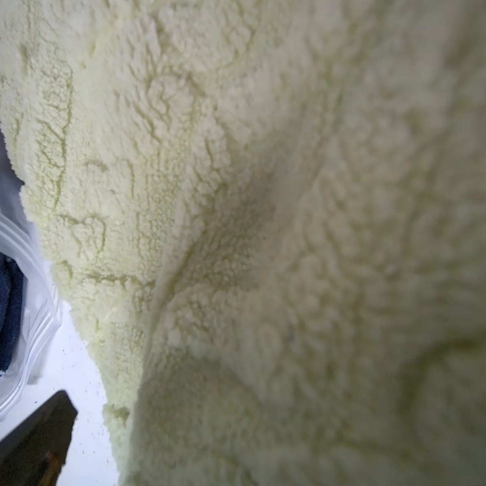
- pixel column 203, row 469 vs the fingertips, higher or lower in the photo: lower
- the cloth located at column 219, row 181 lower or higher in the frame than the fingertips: higher
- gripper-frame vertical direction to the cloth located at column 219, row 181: up
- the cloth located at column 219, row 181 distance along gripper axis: 2.0 centimetres
